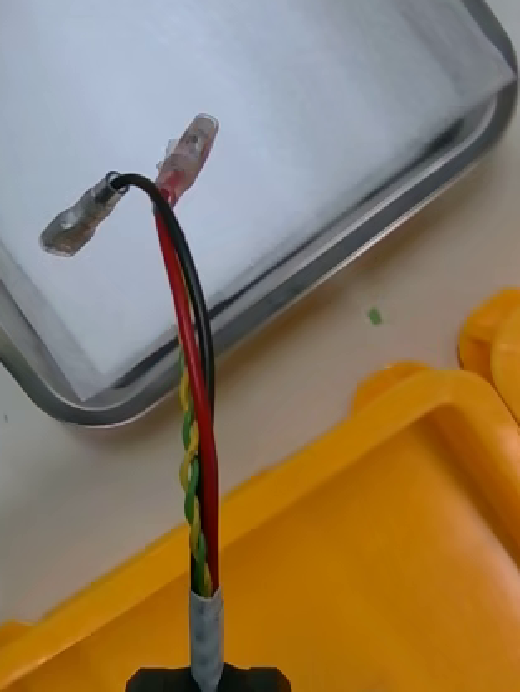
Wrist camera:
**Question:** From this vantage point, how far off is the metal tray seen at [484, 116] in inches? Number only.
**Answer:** 11.2

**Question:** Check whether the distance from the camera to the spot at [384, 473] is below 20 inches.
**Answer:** Yes

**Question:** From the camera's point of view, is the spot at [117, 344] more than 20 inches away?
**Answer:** No

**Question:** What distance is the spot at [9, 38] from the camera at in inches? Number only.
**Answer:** 12.0

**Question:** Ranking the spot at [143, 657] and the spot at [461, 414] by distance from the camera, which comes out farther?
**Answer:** spot at [143, 657]

